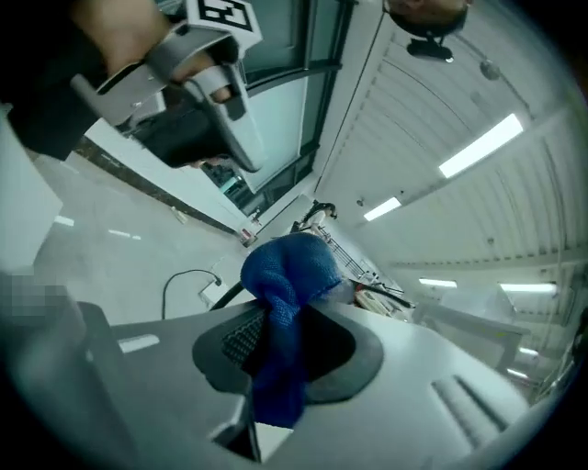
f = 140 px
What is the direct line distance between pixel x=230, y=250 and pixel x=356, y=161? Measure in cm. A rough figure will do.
280 cm.

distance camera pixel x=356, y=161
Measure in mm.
2502 mm.

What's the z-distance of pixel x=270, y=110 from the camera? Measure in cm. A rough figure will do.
130 cm.

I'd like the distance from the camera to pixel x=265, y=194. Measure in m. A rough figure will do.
2.69 m.

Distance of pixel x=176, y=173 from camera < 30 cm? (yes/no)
No.

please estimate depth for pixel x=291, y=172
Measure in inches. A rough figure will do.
111 in.

